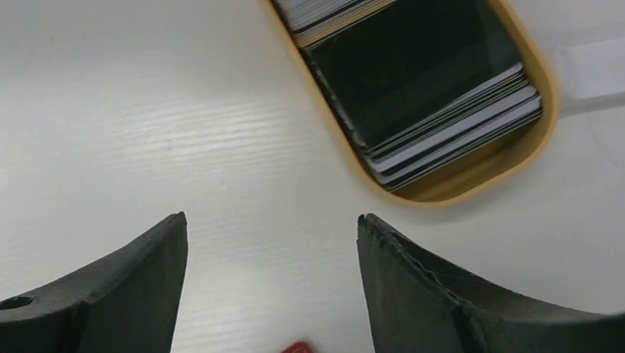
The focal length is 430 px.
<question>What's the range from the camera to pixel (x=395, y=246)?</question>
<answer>The depth is 11.1 centimeters.</answer>
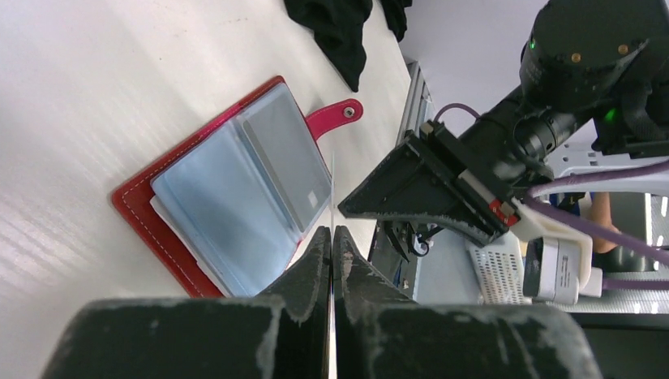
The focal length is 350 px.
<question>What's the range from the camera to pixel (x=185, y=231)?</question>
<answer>The depth is 16.8 centimeters.</answer>
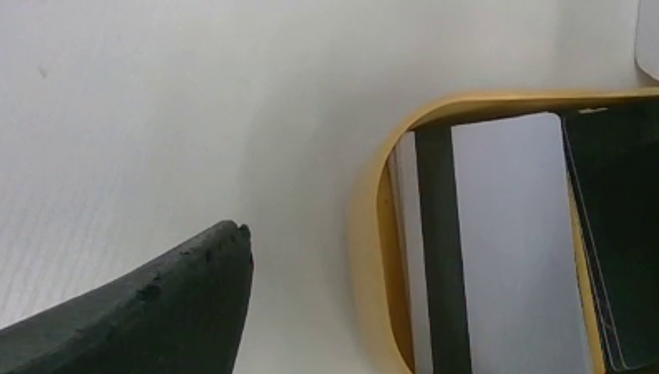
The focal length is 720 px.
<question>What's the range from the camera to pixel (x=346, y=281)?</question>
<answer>The depth is 24.9 centimeters.</answer>
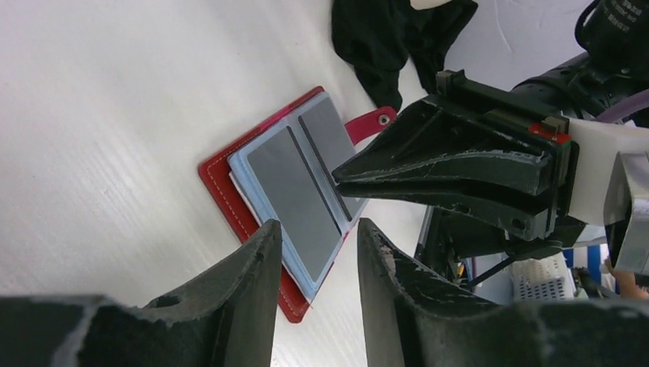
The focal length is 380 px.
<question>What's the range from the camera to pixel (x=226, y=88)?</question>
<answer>The depth is 21.8 centimeters.</answer>
